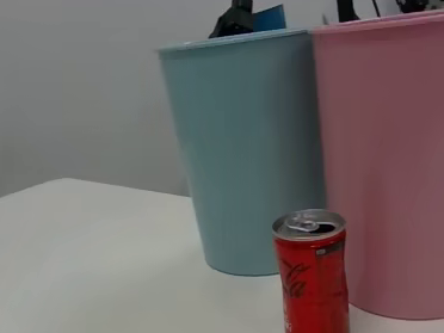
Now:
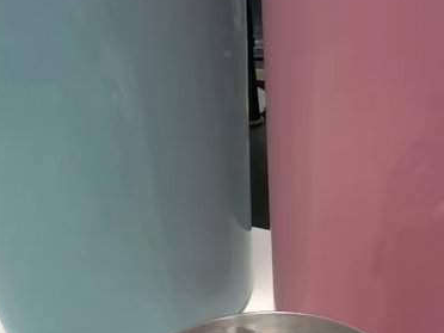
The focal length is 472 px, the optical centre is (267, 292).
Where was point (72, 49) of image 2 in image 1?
[253, 130]
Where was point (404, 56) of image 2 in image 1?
[349, 131]
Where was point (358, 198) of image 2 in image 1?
[344, 176]
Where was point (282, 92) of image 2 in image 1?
[324, 143]
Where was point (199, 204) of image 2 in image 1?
[300, 193]
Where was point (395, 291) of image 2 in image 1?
[359, 210]
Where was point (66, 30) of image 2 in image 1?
[252, 124]
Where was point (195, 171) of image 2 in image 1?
[298, 178]
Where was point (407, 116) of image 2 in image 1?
[352, 148]
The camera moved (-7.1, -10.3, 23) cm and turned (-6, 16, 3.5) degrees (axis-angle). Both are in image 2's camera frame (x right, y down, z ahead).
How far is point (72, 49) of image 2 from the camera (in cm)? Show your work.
In image 1: (253, 130)
Lens distortion: too large to triangulate
Depth ≈ 14.8 cm
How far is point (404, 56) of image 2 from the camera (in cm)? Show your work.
In image 1: (349, 131)
Lens distortion: small
With the camera's turn undone = (349, 131) rotated by (6, -16, -3.5) degrees = (205, 74)
Disparity in x = 205 − 404 = -199 px
Pixels from centre = 205 − 267 = -62 px
Depth = (focal length × move right − pixels from centre × move ahead) ÷ disparity = (472 × (-7.1) − (-62) × 23) ÷ (-199) = (-3351.2 − (-1426)) ÷ (-199) = -1925.2 ÷ (-199) = 9.7 cm
